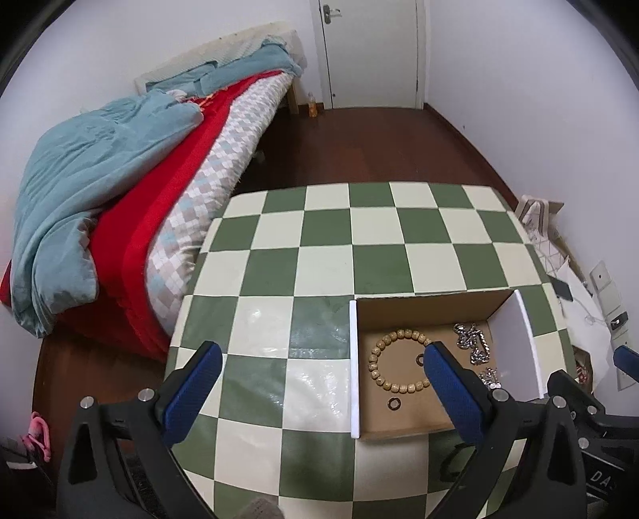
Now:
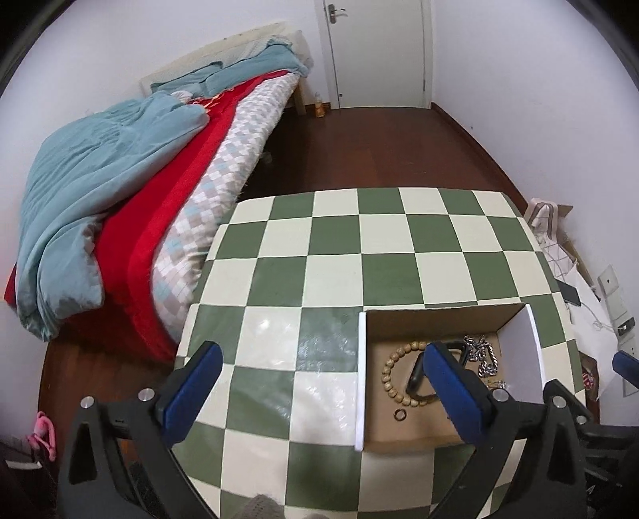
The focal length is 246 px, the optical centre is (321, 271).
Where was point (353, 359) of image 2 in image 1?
[345, 347]
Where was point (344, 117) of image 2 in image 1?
[337, 117]
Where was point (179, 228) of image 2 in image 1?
[174, 222]
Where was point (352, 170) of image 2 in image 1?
[344, 169]
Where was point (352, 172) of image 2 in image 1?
[343, 169]
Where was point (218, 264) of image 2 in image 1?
[211, 257]
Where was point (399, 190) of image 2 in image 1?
[390, 185]
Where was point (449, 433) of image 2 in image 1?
[443, 421]
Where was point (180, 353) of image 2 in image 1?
[173, 344]
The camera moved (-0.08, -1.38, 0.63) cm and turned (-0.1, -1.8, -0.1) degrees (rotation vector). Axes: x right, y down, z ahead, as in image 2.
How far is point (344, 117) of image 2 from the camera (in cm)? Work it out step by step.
In image 1: (337, 117)
Lens distortion: too large to triangulate
Estimated depth ~ 174.9 cm
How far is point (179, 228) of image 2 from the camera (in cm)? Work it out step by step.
In image 1: (174, 222)
Lens distortion: too large to triangulate
Estimated depth ~ 40.0 cm
